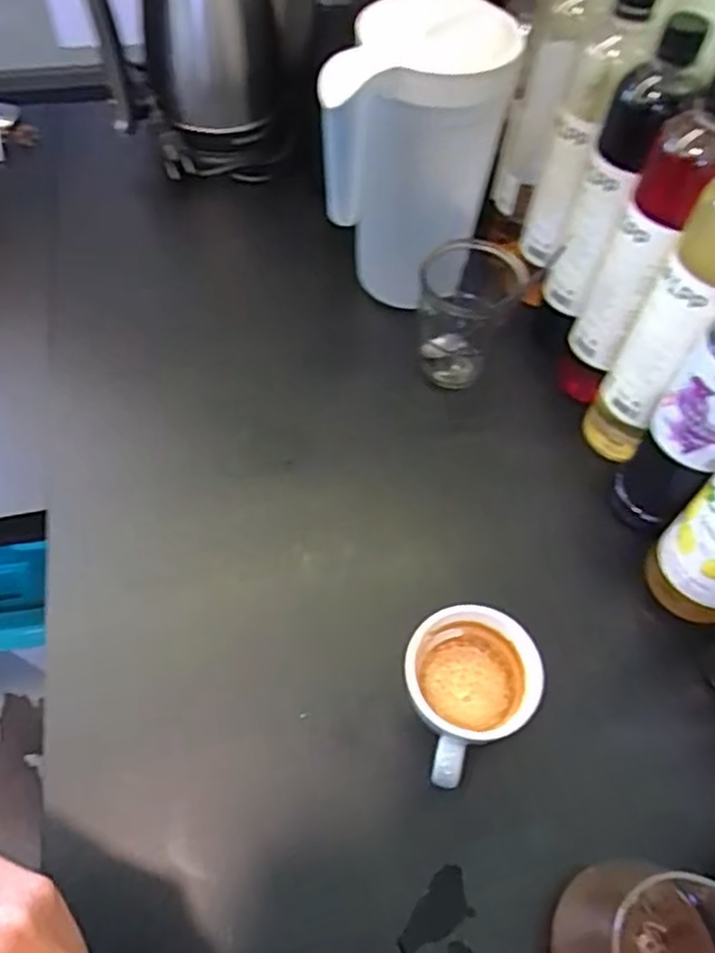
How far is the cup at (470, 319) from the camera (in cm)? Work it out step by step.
Endpoints: (464, 238), (464, 389)
Physical span ≈ 13.7 cm
Apparent span = 389 − 238 = 151 px
Focal length ≈ 680 px
Distance = focal length × physical span ÷ apparent span = 680 × 13.7 ÷ 151 = 61.7 cm
